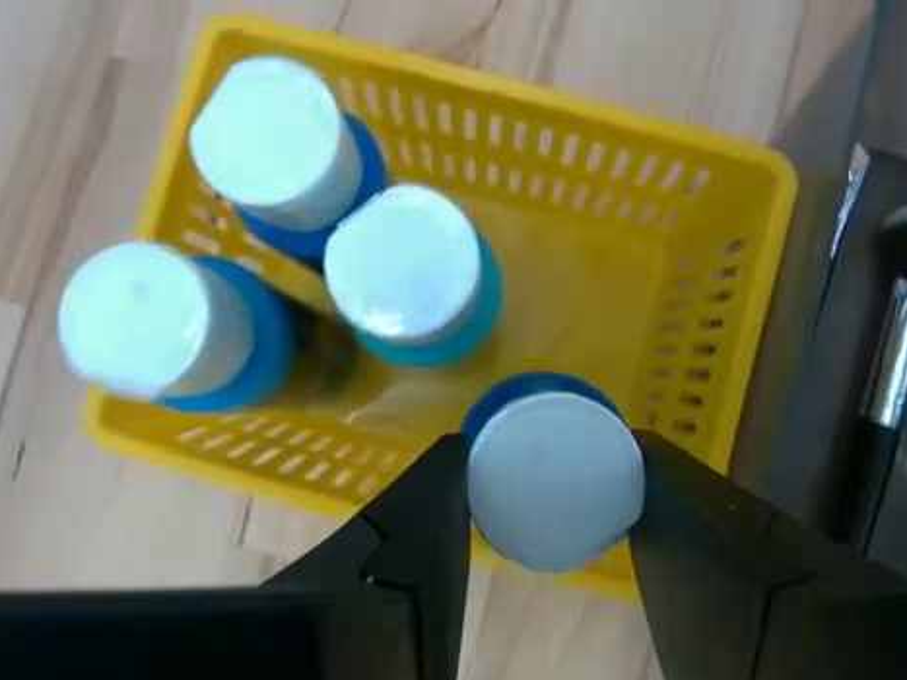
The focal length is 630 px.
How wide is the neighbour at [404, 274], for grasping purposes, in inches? 1.1 inches
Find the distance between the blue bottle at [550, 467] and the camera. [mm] 93 millimetres
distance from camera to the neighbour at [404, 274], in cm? 10.8 centimetres
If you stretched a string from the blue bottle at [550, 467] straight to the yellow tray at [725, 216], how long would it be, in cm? 10.8 centimetres
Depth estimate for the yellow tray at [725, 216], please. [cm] 16.9 centimetres
